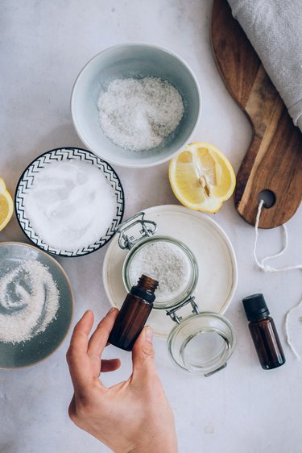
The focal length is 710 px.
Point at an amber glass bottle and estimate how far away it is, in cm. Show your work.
Pixel: (134, 313)
Edge pixels: (117, 347), (150, 277)
Size in the image = sqrt((150 - 117)^2 + (347 - 277)^2) = 77 px
Actual size ≈ 6.0 cm
Depth = focal length * actual size / size in the image = 710 * 6.0 / 77 = 55.3 cm
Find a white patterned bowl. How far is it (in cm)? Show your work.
Pixel: (58, 158)
Edge pixels: (17, 188), (123, 206)
Size in the image = sqrt((123 - 17)^2 + (206 - 188)^2) = 108 px
Actual size ≈ 9.8 cm
Depth = focal length * actual size / size in the image = 710 * 9.8 / 108 = 64.4 cm
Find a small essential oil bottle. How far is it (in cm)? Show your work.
Pixel: (263, 332)
Edge pixels: (252, 295), (275, 367)
Size in the image = sqrt((275 - 252)^2 + (367 - 295)^2) = 76 px
Actual size ≈ 7.1 cm
Depth = focal length * actual size / size in the image = 710 * 7.1 / 76 = 66.3 cm
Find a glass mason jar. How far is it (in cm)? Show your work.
Pixel: (191, 330)
Edge pixels: (131, 217), (218, 370)
Size in the image = sqrt((218 - 131)^2 + (370 - 217)^2) = 176 px
Actual size ≈ 15.2 cm
Depth = focal length * actual size / size in the image = 710 * 15.2 / 176 = 61.3 cm
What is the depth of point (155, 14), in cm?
67.1
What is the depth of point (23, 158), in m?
0.665
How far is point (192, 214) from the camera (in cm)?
65.6
